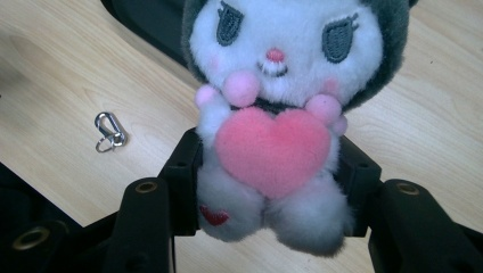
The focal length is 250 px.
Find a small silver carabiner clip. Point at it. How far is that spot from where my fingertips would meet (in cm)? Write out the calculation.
Where the fingertips would meet: at (260, 150), depth ≈ 11.2 cm
Small silver carabiner clip: at (116, 137), depth ≈ 29.6 cm
Forward = object depth - fingertip depth = 29.6 - 11.2 = 18.4 cm
Right of the fingertips ≈ -15.8 cm
Down from the fingertips ≈ -0.6 cm
Distance = √(forward² + right² + down²) = √(18.4² + (-15.8)² + (-0.6)²) = 24.3 cm
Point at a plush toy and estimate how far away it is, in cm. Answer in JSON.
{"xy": [292, 59], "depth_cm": 5.8}
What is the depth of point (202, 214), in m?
0.076
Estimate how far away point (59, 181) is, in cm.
30.6
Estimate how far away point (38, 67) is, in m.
0.314
